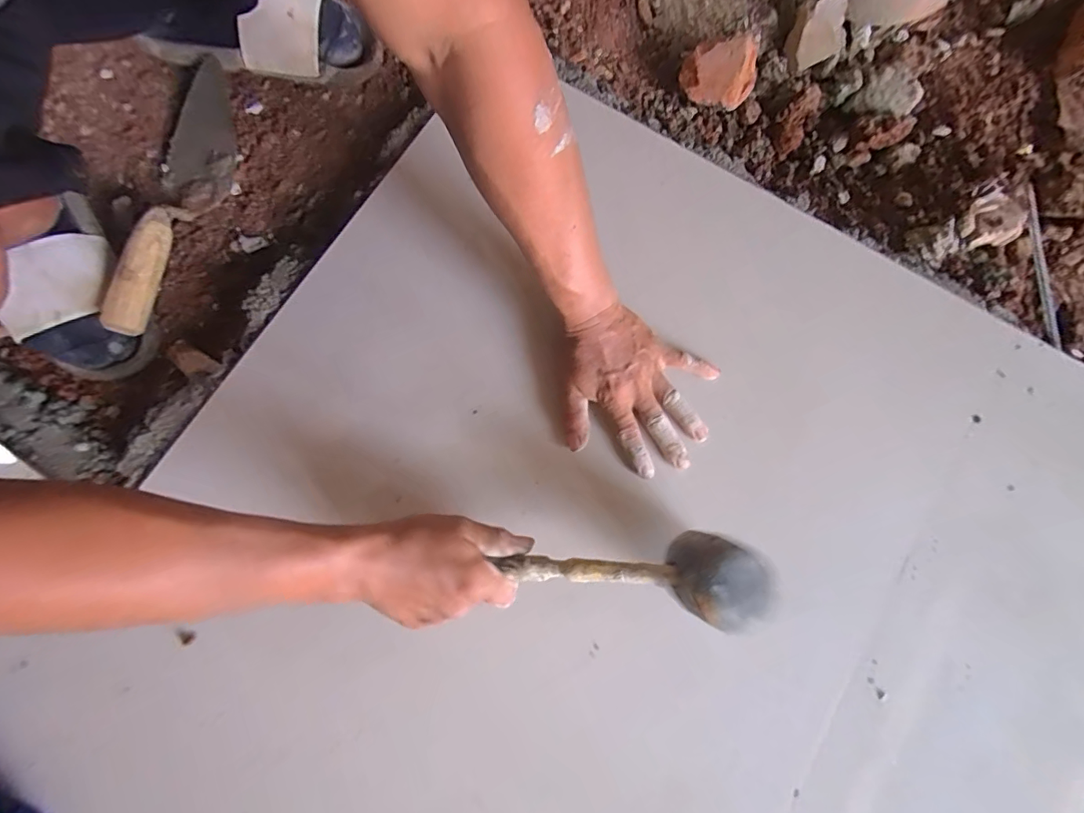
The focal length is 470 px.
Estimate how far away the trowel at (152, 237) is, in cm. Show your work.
Opposite edges: (226, 73), (120, 333)
Real span ≈ 29.5 cm
Span in pixels = √((226 - 120)² + (333 - 73)²) = 281 px
Distance = focal length × real span / span in pixels = 470 × 29.5 / 281 = 49.3 cm
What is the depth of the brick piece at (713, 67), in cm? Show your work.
Opposite edges: (678, 73), (756, 72)
Real span ≈ 8.8 cm
Span in pixels = √((756 - 678)² + (73 - 72)²) = 78 px
Distance = focal length × real span / span in pixels = 470 × 8.8 / 78 = 53.0 cm
